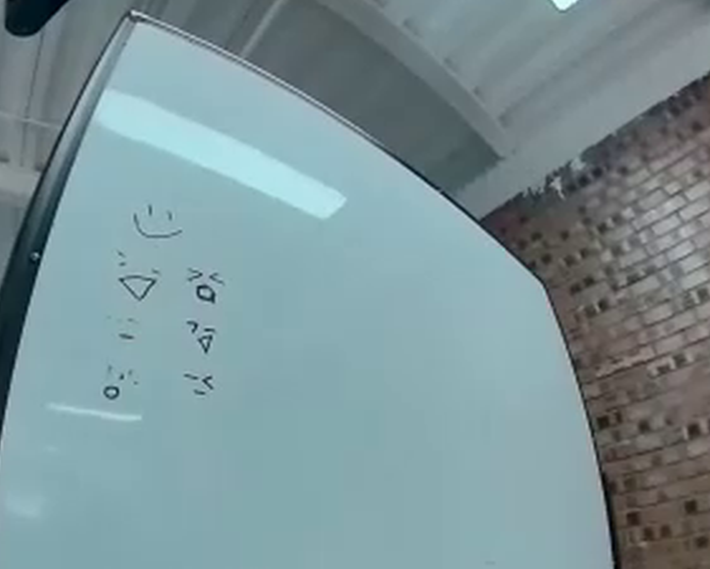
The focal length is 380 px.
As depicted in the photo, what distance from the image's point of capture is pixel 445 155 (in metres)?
1.879

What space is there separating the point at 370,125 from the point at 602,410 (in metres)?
1.389

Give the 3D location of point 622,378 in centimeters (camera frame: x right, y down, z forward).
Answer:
(85.3, 23.9, 111.3)

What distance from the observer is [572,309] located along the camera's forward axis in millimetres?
1312

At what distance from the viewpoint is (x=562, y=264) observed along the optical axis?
1.393m

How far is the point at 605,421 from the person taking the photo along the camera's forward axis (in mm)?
1101

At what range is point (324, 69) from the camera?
1.463 meters

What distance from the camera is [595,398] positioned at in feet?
3.780

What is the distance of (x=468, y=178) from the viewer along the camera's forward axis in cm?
181.0

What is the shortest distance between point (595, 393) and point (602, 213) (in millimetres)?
616

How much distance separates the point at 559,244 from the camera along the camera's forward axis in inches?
55.88

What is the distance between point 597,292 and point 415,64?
38.44 inches

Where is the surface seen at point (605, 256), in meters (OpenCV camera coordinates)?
(0.851, -0.131, 1.284)

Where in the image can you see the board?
(312,393)
